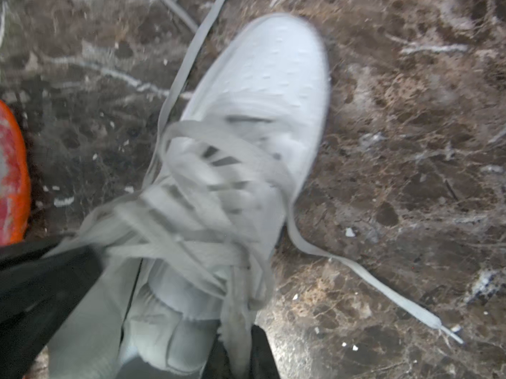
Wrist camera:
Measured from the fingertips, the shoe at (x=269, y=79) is 122 mm away.
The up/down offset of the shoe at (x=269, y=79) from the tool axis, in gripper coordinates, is 84 mm up.
